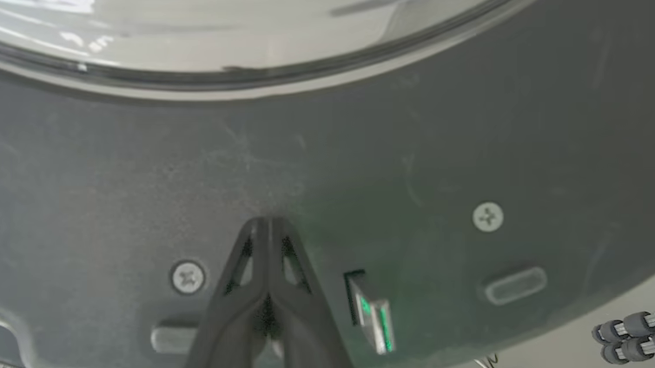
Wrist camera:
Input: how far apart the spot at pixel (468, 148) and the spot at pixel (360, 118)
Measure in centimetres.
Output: 2.9
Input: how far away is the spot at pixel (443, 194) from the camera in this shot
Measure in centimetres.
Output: 11.7
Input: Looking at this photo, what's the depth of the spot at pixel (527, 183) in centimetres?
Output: 12.2
